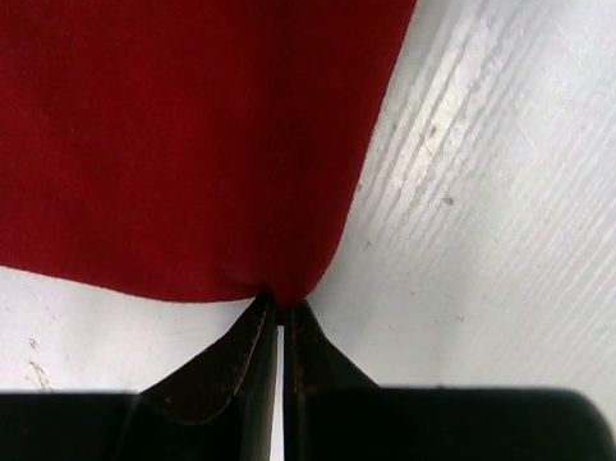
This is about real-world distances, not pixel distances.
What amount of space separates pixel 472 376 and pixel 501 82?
9.2 centimetres

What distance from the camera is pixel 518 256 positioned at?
0.142 m

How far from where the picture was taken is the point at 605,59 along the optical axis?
12.0 cm

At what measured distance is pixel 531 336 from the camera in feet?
0.505

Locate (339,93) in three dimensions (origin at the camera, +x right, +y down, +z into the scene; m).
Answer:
(0.007, -0.032, 0.119)

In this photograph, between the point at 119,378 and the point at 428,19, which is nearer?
the point at 428,19

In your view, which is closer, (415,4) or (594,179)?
(415,4)

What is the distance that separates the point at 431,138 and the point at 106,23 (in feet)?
0.267

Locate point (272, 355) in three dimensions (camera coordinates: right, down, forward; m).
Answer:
(-0.007, 0.024, 0.095)

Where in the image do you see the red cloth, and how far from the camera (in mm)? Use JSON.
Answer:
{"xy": [139, 100], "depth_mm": 121}

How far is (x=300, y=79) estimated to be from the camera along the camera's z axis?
118mm

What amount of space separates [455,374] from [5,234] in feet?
0.465

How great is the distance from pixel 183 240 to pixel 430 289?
7.2cm

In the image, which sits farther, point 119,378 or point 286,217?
point 119,378

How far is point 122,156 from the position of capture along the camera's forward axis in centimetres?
12.7

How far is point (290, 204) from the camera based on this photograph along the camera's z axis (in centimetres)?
13.3

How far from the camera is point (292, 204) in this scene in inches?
5.22

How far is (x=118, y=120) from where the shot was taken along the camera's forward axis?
12.3 centimetres
